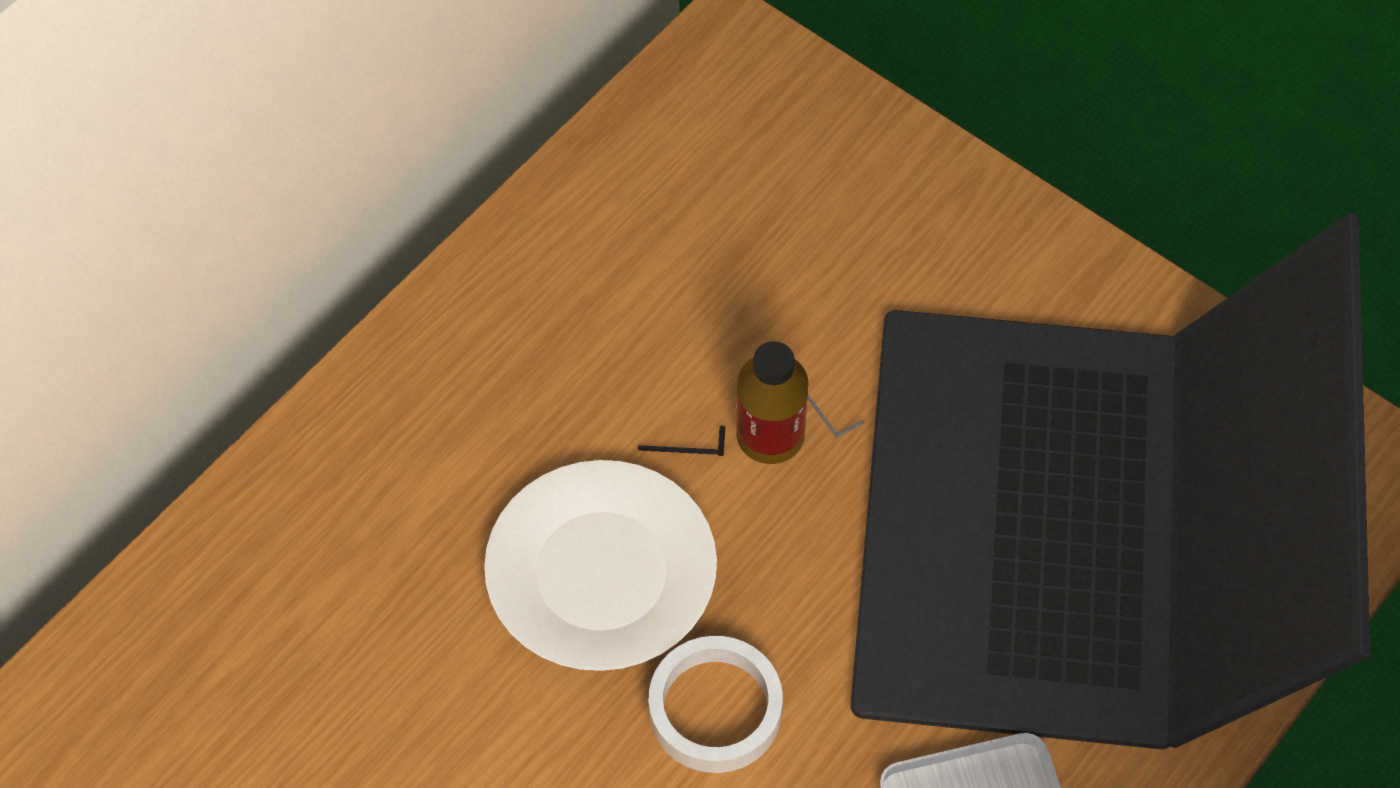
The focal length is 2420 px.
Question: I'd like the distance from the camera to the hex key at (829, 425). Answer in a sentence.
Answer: In this image, the depth of the hex key at (829, 425) is roughly 6.1 ft.

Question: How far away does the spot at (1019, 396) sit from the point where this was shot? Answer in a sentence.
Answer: The spot at (1019, 396) is at a depth of 6.1 ft.

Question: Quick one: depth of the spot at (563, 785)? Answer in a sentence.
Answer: The picture puts the spot at (563, 785) at a depth of 5.7 ft.

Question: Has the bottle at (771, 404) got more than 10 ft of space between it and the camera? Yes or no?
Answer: No

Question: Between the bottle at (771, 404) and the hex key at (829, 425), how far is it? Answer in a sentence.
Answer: Measured point to point, the hex key at (829, 425) and the bottle at (771, 404) are 0.3 ft apart.

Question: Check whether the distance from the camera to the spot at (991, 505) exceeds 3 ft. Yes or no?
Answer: Yes

